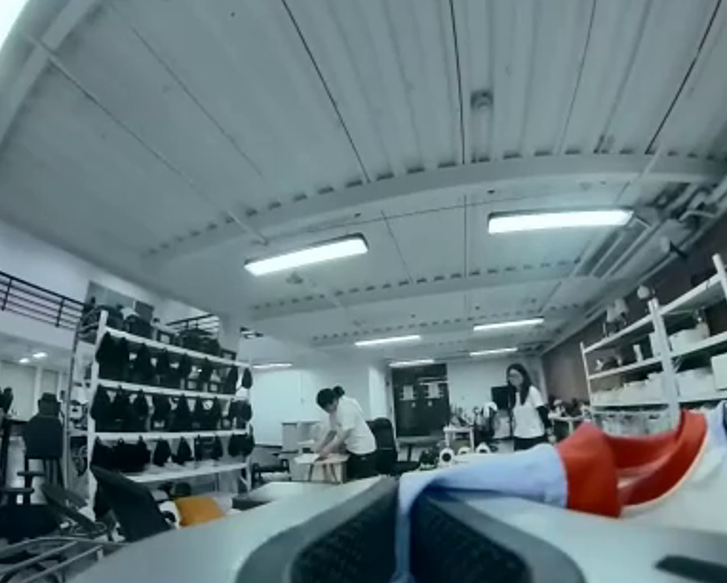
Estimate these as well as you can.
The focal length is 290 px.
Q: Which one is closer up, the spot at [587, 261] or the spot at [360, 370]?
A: spot at [587, 261]
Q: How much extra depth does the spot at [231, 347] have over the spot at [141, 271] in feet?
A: 3.9
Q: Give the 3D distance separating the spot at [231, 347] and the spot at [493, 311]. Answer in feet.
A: 14.1
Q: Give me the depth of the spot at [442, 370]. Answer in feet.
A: 17.1
